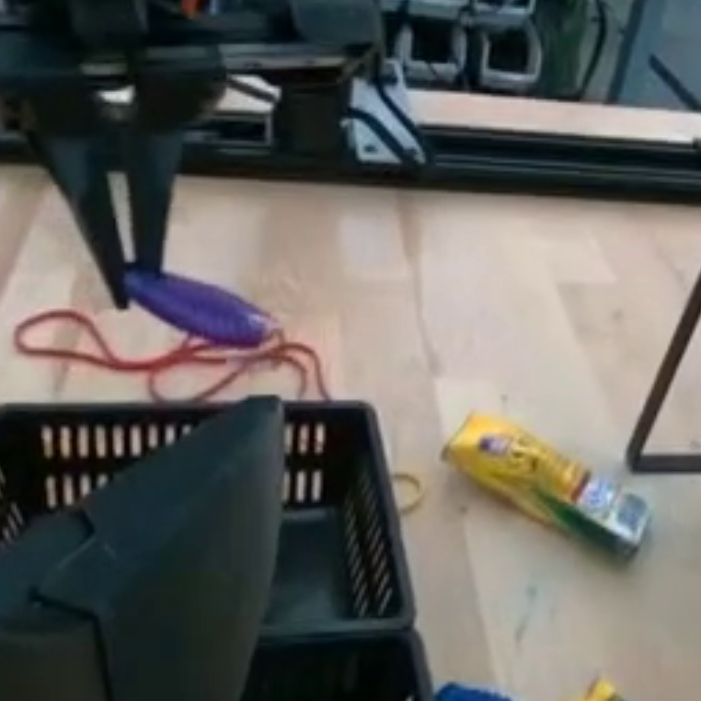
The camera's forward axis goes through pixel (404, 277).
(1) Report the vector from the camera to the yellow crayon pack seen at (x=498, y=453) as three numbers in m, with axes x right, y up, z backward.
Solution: 0.041, -0.080, -0.406
